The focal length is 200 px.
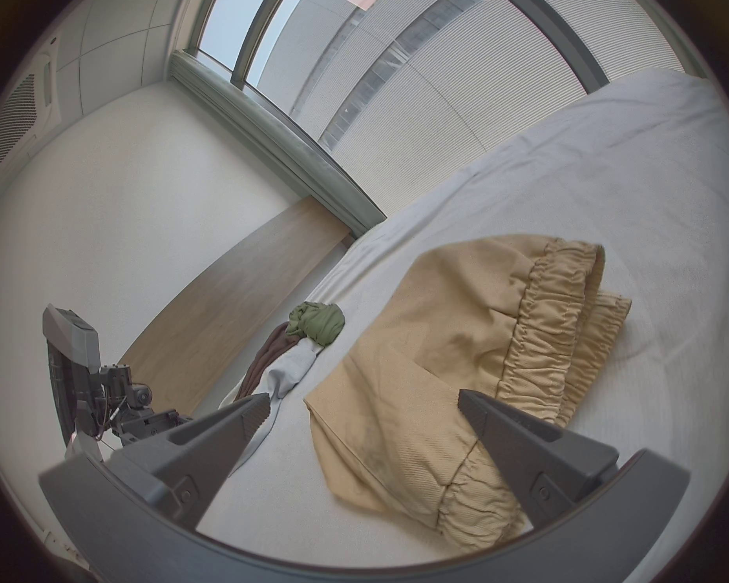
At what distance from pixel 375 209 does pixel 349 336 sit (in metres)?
1.052

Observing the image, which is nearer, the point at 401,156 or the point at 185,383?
the point at 185,383

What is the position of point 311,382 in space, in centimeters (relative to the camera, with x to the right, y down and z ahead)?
(-9.2, 15.8, 33.0)

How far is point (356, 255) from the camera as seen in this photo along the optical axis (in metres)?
0.954

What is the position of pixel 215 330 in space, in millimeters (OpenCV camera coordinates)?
(-667, 175, 774)

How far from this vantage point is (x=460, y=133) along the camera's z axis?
78.3cm

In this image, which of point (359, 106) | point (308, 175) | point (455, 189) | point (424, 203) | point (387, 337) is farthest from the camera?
point (308, 175)

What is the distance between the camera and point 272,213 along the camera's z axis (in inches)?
46.57

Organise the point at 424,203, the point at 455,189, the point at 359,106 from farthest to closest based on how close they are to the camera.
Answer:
the point at 359,106 > the point at 424,203 > the point at 455,189

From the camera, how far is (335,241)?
1.300 m

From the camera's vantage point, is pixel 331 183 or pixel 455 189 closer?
pixel 455 189

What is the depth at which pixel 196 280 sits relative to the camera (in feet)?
2.587

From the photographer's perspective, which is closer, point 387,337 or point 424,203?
point 387,337

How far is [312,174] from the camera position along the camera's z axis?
1.145 metres

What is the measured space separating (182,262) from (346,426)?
113.9cm

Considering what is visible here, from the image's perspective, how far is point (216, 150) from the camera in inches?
40.47

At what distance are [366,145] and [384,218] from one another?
466mm

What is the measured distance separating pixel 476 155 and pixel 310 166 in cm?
93.4

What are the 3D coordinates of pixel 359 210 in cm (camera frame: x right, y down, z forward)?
(-3.2, -51.4, 123.6)

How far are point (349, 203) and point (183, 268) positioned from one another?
1.008m

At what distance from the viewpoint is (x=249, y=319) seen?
2.875ft

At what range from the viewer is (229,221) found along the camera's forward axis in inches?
39.50

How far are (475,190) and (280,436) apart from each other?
629 mm
